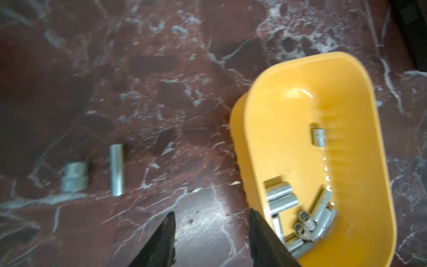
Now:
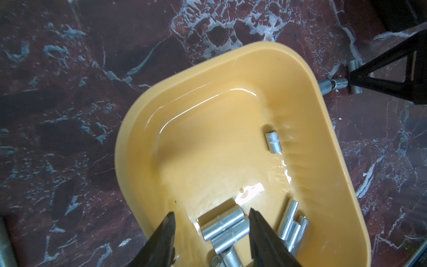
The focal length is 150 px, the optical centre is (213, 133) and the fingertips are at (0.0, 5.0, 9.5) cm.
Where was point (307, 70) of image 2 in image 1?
[368, 80]
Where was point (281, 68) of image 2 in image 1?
[344, 76]
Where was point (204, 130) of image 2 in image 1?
[265, 116]
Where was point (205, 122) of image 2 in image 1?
[267, 110]
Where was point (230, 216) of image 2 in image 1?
[282, 188]
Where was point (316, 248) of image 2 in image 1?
[342, 236]
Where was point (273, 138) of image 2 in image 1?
[320, 133]
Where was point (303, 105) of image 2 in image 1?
[356, 109]
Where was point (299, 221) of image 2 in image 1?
[330, 210]
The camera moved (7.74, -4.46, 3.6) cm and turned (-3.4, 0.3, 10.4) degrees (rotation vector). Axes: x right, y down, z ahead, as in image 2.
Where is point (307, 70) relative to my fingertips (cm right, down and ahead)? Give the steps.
Same point in image 1: (368, 80)
Lens distortion: small
Corrected for the turn = (368, 80) rotated by (3.4, -0.3, -10.4) degrees = (358, 42)
Disparity in x = 358 - 307 = 51 px
Pixels from centre = 358 - 213 = 145 px
Depth = (focal length * move right - pixels from centre * move ahead) / disparity = (150 * 7.74 - 145 * 3.6) / 51 = (1161 - 522) / 51 = 639 / 51 = 12.5 cm
Right of the camera ≈ 7.9 cm
Down from the camera ≈ -4.9 cm
From the fingertips = (right, down, depth) - fingertips = (7.9, -4.9, 12.5) - (0.0, 5.0, 9.5) = (7.9, -9.9, 3.0) cm
Is that point where the fingertips would close? no
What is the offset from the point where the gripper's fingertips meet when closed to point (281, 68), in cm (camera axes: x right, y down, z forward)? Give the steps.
Same point in image 1: (344, 76)
Lens distortion: small
Corrected for the turn = (344, 76) rotated by (3.4, -0.3, -10.4) degrees = (333, 42)
Disparity in x = 333 - 281 = 52 px
Pixels from centre = 333 - 213 = 120 px
Depth = (focal length * move right - pixels from centre * move ahead) / disparity = (150 * 7.74 - 120 * 3.6) / 52 = (1161 - 432) / 52 = 729 / 52 = 14.0 cm
Right of the camera ≈ 6.4 cm
Down from the camera ≈ -5.7 cm
From the fingertips = (right, down, depth) - fingertips = (6.4, -5.7, 14.0) - (0.0, 5.0, 9.5) = (6.4, -10.7, 4.5) cm
Is that point where the fingertips would close? no
